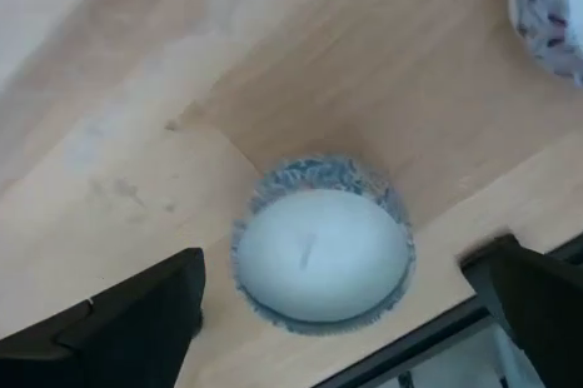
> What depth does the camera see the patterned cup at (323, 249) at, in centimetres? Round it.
Roughly 13 cm.
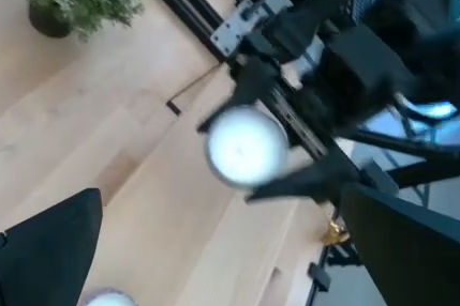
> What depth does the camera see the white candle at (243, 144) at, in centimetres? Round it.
Roughly 25 cm.
